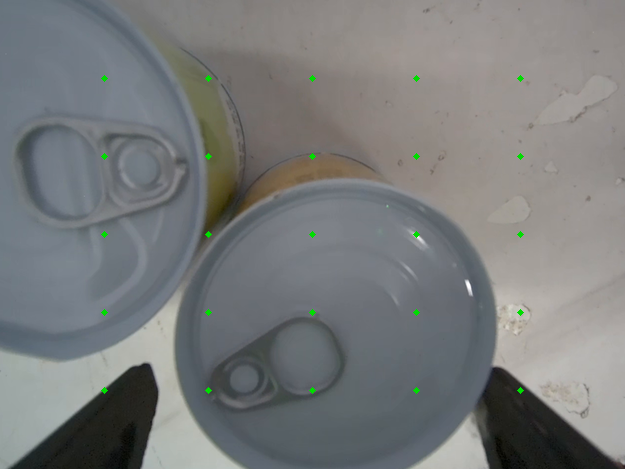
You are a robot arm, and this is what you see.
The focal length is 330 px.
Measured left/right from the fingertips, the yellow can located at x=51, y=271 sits 57 millimetres left.
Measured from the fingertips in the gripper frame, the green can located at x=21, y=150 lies 58 millimetres left, 66 millimetres up and 0 millimetres back.
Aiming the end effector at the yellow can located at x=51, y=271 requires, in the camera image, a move up.
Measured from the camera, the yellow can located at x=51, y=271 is 70 millimetres away.
